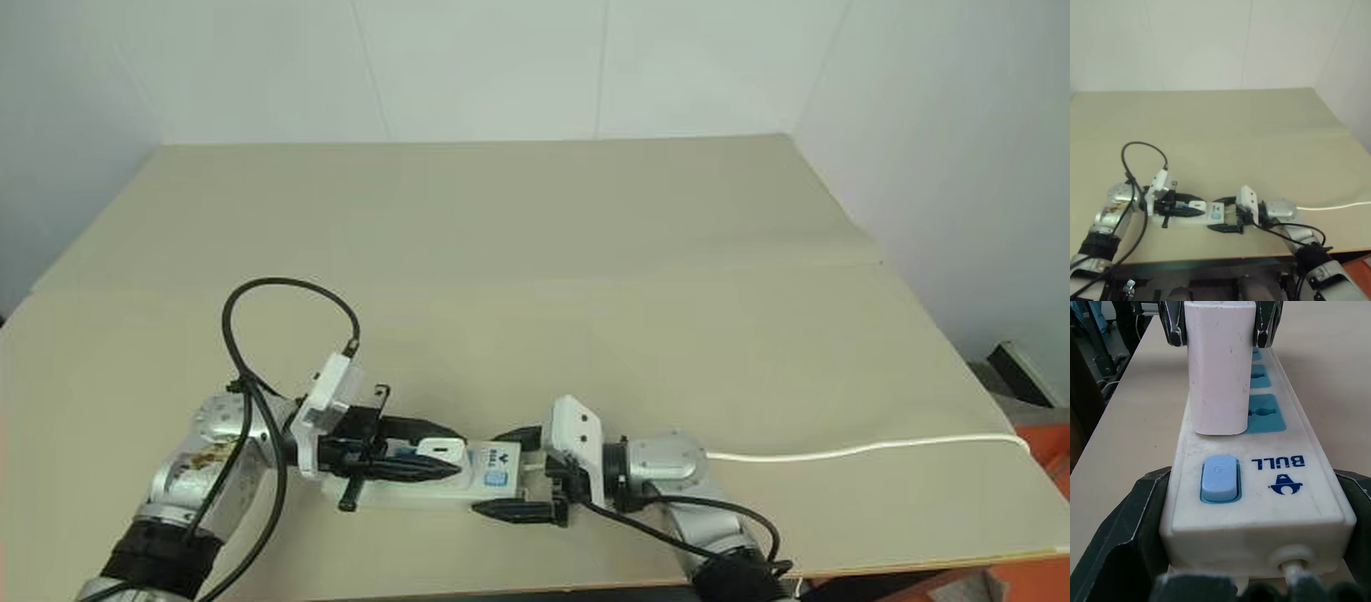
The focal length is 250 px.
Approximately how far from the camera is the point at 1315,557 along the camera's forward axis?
73 mm

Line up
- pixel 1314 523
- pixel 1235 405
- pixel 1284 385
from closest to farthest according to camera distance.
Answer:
pixel 1314 523 < pixel 1235 405 < pixel 1284 385

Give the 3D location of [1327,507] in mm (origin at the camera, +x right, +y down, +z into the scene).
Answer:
(31, 16, 69)

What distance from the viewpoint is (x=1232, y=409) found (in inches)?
3.71

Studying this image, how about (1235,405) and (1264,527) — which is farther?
(1235,405)

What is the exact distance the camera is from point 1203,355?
84 mm

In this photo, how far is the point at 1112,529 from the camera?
62 mm

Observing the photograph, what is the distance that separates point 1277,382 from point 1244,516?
91 millimetres

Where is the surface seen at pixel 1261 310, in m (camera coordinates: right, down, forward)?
(0.014, -0.046, 0.080)

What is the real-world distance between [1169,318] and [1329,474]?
0.246 feet

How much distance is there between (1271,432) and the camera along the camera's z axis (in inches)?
3.86

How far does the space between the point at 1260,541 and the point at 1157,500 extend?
0.032 m

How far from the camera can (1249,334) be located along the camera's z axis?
81mm

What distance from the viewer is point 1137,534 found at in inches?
2.33

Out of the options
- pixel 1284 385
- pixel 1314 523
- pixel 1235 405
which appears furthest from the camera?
pixel 1284 385

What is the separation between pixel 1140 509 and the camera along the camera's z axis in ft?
0.218

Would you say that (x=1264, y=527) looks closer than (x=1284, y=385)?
Yes

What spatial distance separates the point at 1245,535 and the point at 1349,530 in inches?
1.14

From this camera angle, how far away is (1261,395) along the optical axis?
12.4 centimetres

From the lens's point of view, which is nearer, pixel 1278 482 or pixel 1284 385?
pixel 1278 482

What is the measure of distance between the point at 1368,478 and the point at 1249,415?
2.06 inches

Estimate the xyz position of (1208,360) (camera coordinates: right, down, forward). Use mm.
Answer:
(-4, -31, 85)
